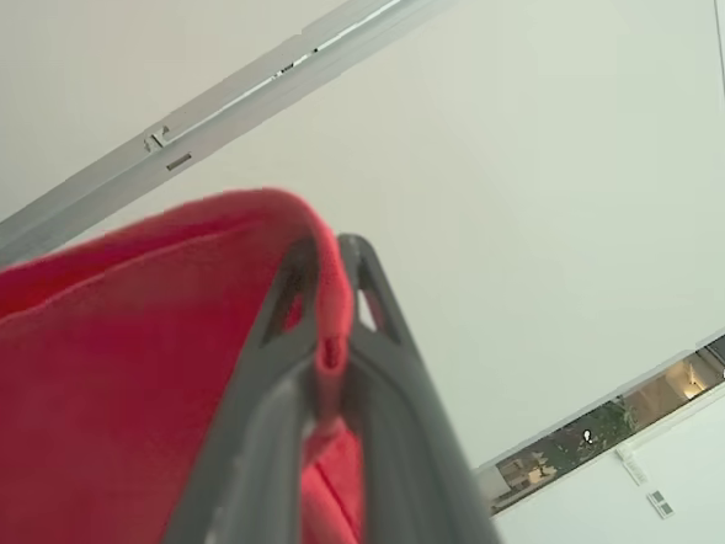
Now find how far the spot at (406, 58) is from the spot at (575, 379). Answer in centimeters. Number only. 87.7
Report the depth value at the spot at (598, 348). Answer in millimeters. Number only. 1308
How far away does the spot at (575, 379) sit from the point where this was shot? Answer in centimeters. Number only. 135.4
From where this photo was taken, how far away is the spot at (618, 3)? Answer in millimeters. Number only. 804
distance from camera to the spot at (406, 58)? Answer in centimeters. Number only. 75.1
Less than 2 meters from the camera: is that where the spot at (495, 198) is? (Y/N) Y.
